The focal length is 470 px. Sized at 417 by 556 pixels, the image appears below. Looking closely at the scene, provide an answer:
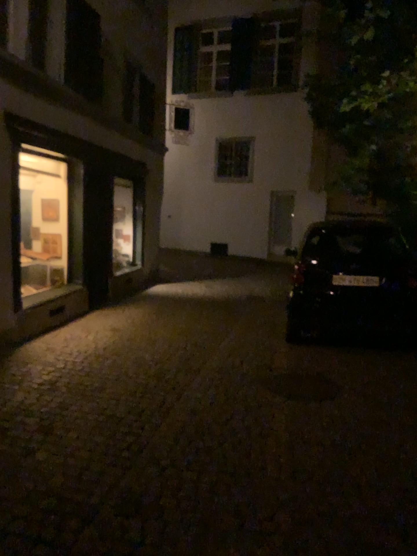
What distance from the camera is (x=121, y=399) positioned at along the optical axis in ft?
12.8

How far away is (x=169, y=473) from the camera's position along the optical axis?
2832mm

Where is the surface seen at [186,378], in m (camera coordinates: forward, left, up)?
(4.51, 0.20, -1.02)

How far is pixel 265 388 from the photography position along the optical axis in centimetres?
428

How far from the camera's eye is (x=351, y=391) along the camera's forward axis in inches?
166

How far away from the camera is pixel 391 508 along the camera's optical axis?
2500mm

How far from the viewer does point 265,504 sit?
8.36 feet

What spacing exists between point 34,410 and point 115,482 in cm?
114

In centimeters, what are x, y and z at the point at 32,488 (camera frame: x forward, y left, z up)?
(261, 98, -121)

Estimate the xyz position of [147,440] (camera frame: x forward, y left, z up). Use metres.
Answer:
(3.23, 0.41, -1.17)

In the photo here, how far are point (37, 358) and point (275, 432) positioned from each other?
2.60 metres

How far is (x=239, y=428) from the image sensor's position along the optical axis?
11.4ft

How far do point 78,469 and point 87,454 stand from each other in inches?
7.0

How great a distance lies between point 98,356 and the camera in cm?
493

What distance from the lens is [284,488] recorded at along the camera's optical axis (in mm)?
2695
